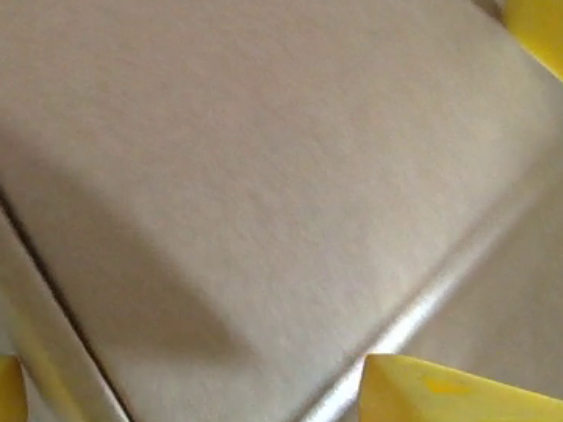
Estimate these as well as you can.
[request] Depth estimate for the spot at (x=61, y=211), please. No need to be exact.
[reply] roughly 0.08 m
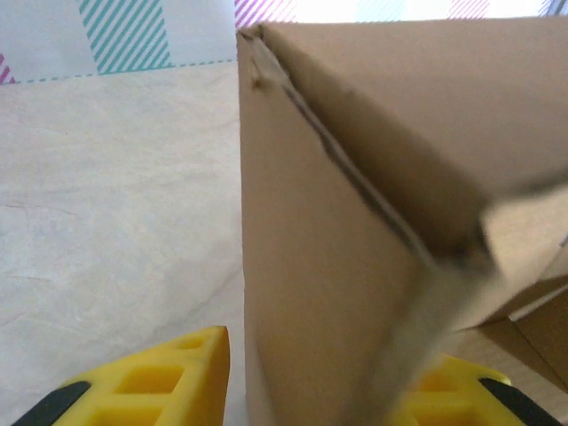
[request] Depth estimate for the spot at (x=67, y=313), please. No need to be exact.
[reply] roughly 0.18 m
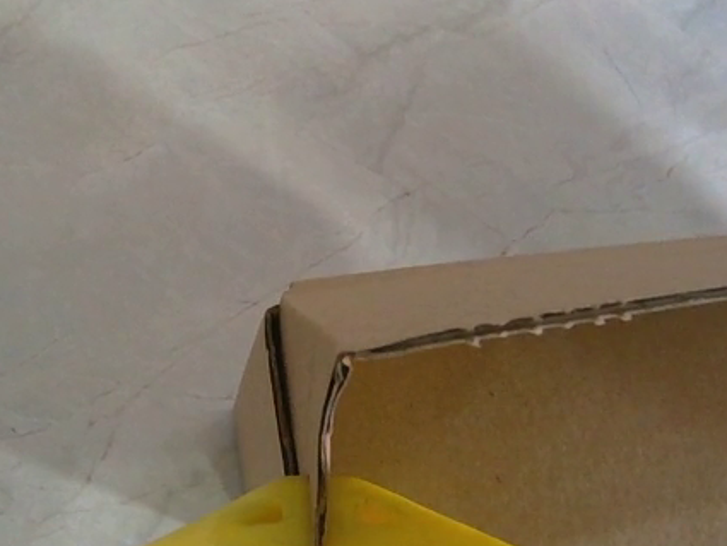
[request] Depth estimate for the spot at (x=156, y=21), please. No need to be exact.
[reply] roughly 0.30 m
